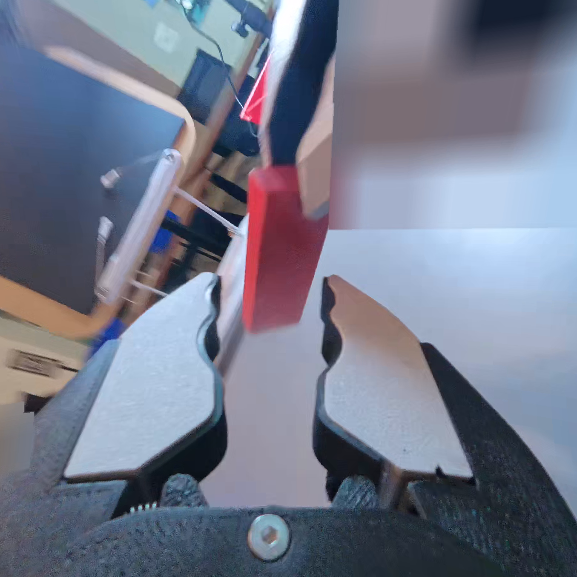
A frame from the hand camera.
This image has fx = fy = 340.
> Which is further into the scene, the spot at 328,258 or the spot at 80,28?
That would be the spot at 80,28.
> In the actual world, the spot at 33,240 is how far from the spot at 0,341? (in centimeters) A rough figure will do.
The distance is about 446 cm.
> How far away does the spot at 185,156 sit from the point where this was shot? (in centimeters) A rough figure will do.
Its depth is about 45 cm.
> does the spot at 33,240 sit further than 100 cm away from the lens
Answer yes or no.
no
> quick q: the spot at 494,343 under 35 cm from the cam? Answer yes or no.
yes
